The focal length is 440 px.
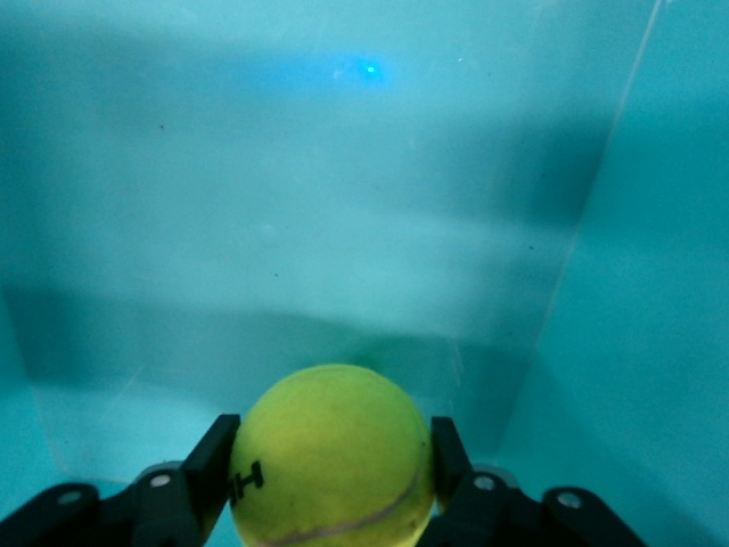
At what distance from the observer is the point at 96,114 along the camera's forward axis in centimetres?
14.4

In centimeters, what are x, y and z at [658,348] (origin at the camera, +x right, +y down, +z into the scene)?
(7.6, 1.9, 11.4)

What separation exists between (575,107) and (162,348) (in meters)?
0.182

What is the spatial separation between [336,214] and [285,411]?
70 millimetres

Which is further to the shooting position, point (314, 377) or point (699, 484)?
point (314, 377)

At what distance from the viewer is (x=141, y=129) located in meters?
0.146

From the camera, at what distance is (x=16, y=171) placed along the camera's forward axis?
154 mm

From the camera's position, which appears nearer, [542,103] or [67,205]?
[542,103]

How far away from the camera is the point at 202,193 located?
15.5cm

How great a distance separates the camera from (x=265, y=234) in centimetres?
16.2

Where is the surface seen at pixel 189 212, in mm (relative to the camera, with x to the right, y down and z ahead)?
(-64, -23, 159)

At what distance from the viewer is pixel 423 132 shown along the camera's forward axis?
143 millimetres

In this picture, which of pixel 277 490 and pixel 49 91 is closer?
pixel 277 490

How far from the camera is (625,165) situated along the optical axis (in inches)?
5.27

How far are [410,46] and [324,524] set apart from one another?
13.5 centimetres

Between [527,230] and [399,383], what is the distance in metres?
0.084

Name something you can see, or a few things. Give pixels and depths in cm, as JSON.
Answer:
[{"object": "tennis ball", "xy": [333, 452], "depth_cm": 11.6}]

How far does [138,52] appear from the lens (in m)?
0.135
